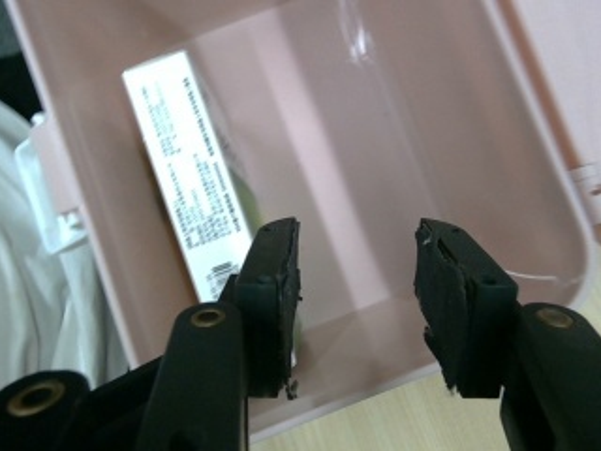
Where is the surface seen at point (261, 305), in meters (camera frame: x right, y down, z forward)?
(-0.007, 0.014, 0.074)

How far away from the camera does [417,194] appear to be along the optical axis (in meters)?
0.259

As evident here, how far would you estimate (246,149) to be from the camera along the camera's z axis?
0.876 ft

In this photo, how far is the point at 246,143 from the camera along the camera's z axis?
0.267 m

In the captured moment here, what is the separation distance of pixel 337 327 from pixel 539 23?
0.181m

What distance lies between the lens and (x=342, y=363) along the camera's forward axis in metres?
0.162

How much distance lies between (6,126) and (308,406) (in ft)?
1.031

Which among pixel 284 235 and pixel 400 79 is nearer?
pixel 284 235

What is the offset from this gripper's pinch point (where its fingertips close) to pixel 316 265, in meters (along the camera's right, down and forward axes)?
(-0.004, 0.019, 0.148)

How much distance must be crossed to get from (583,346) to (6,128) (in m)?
0.375

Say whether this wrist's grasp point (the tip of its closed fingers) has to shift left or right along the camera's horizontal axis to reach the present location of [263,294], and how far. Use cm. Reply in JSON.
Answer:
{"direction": "left", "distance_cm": 2.1}

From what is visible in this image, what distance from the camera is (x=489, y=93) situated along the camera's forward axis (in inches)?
5.83

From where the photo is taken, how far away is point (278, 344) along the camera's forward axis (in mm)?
75

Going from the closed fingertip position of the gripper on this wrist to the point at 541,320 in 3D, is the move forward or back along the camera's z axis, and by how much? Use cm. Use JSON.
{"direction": "back", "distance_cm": 4.7}

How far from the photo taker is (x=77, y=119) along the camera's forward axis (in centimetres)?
15.5

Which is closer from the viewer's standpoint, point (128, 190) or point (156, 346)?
point (156, 346)

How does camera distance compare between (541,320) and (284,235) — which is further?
(284,235)

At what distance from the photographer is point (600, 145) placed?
157 mm

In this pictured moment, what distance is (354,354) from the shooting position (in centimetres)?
16.9

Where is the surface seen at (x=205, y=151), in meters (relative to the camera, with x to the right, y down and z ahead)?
(-0.039, -0.031, 0.171)

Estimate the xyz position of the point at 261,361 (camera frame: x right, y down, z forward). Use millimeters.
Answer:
(-7, 25, 76)

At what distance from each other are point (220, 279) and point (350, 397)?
0.069 meters

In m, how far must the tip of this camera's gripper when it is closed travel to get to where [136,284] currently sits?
0.085

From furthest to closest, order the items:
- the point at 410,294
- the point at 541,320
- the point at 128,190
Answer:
the point at 410,294 → the point at 128,190 → the point at 541,320

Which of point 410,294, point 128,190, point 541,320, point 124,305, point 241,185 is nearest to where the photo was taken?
point 541,320

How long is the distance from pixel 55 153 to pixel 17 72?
0.895 ft

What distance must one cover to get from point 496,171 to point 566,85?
42 millimetres
